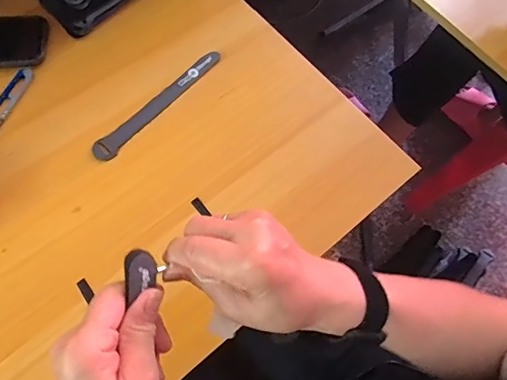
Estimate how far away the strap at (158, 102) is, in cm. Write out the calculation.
Endpoints: (95, 157), (220, 57)
Real span ≈ 19.2 cm
Span in pixels = √((220 - 95)² + (157 - 57)²) = 160 px
Focal length ≈ 420 px
Depth = focal length · real span / span in pixels = 420 · 19.2 / 160 = 50.4 cm
